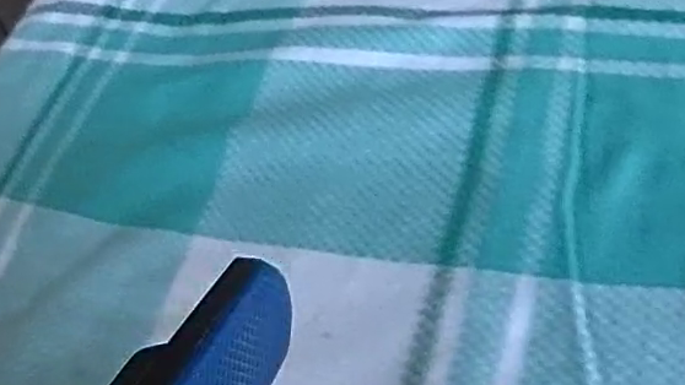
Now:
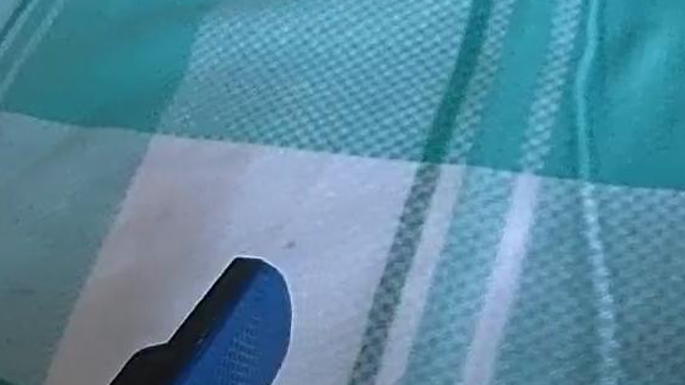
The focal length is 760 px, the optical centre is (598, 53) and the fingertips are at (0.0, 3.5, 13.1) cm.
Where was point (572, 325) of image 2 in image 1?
out of view
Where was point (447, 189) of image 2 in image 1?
[460, 288]
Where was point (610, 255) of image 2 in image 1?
[597, 341]
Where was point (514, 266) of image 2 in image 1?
[519, 351]
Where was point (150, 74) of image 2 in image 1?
[185, 180]
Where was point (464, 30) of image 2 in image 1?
[467, 149]
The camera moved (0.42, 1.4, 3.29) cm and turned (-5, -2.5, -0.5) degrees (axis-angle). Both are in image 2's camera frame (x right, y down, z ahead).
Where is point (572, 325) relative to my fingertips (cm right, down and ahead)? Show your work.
Same point in image 1: out of view, so can't triangulate
Estimated depth ~ 13.2 cm
Right of the camera ~ -0.5 cm
Down from the camera ~ 5.0 cm
Offset = (right, down, depth) - fingertips = (-0.5, 5.0, 13.2) - (0.0, 3.5, 13.1) = (-0.5, 1.5, 0.1) cm
Between the fingers? maybe
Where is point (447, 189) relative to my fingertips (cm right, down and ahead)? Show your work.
Same point in image 1: (460, 288)
Lens distortion: too large to triangulate
Estimated depth ~ 15.3 cm
Right of the camera = (x - centre x) * depth / focal length = (447 - 598) * 15.3 / 760 = -3.0 cm
Down from the camera = (y - centre y) * depth / focal length = (189 - 53) * 15.3 / 760 = 2.7 cm
Offset = (right, down, depth) - fingertips = (-3.0, 2.7, 15.3) - (0.0, 3.5, 13.1) = (-3.0, -0.8, 2.2) cm
Between the fingers? no
